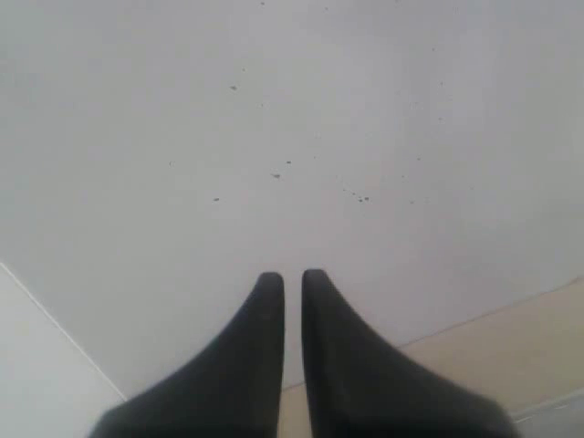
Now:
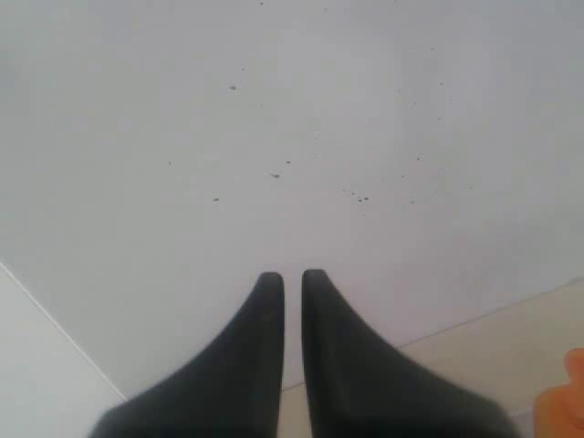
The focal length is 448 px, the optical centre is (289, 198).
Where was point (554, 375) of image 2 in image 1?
[554, 375]
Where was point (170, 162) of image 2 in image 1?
[170, 162]
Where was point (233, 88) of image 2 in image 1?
[233, 88]
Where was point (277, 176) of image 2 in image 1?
[278, 176]
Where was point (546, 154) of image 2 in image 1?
[546, 154]
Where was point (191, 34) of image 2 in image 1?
[191, 34]
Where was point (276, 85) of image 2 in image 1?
[276, 85]
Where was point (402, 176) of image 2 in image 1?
[403, 176]
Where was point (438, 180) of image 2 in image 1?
[438, 180]
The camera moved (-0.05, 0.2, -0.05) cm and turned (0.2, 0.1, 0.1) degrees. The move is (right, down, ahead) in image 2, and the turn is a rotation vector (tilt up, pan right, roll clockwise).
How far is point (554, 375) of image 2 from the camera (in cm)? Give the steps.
Same point in image 1: (554, 375)
Lens distortion: small
Corrected for the turn = (554, 375) rotated by (-0.2, -0.1, -0.1) degrees = (554, 376)
Shift in y = 376 - 375 = 1 px, too small to triangulate
Depth by eye ≈ 67.3 cm
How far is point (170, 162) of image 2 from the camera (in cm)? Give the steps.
Same point in image 1: (170, 162)
Lens distortion: small
Corrected for the turn = (170, 162) rotated by (-0.2, -0.1, -0.1) degrees = (169, 164)
Shift in y = 164 - 162 = 2 px, too small to triangulate
Depth by eye ≈ 62.1 cm
